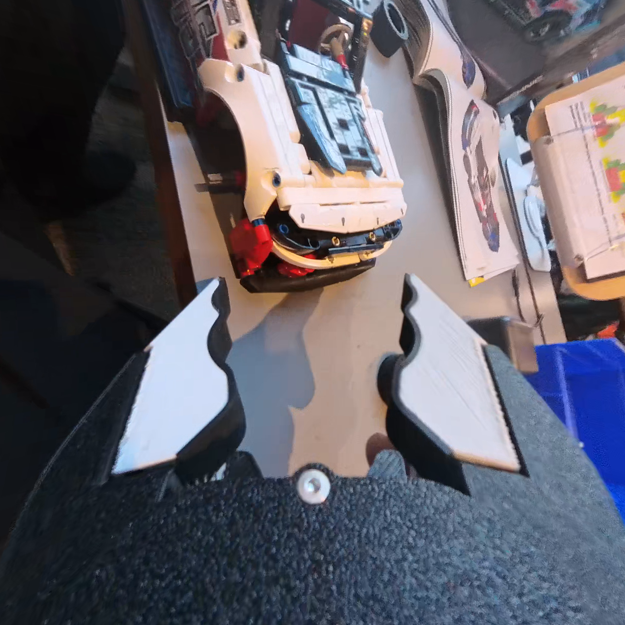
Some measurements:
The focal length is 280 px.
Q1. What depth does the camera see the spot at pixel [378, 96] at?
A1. 28.3 cm

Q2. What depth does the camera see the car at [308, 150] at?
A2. 14.0 cm

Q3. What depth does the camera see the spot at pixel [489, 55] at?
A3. 43.0 cm

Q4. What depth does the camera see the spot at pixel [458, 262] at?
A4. 33.8 cm

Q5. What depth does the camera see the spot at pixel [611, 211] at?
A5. 42.9 cm

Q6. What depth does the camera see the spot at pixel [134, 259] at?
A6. 73.5 cm

